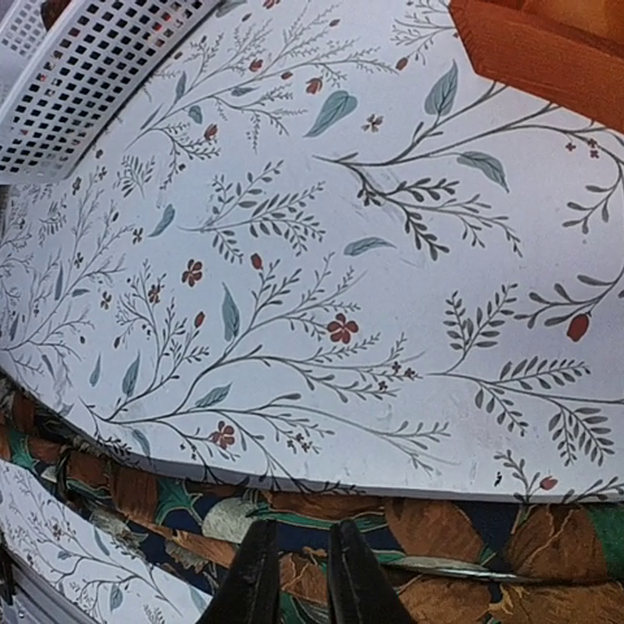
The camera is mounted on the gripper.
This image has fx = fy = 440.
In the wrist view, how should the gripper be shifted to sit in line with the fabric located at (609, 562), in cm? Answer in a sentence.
The offset is 11.3cm right and 4.7cm down.
